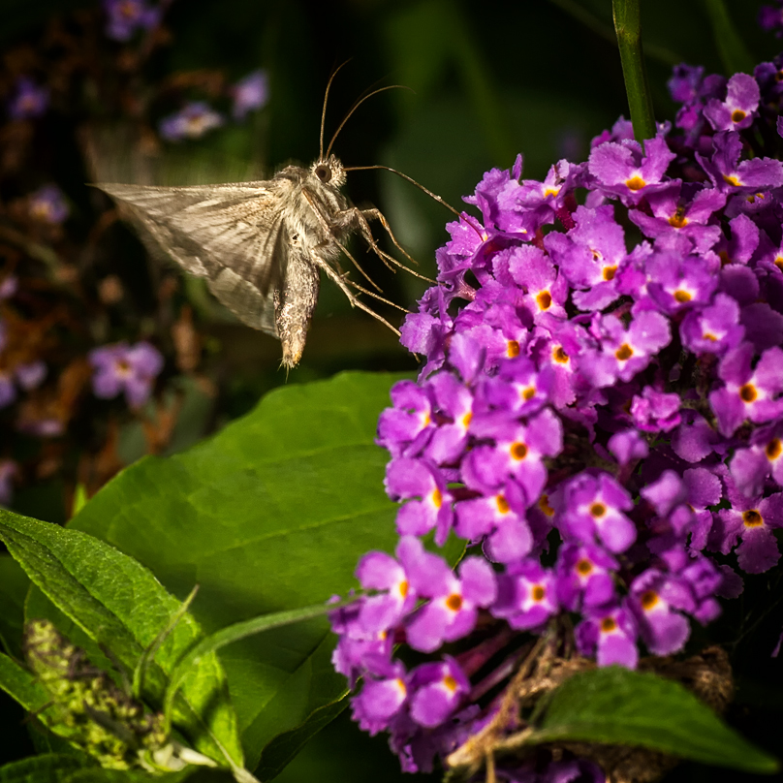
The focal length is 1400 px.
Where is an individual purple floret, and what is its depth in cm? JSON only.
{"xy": [448, 600], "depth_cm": 12.7}
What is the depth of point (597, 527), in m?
0.124
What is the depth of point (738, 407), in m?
0.128
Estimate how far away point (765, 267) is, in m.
0.136
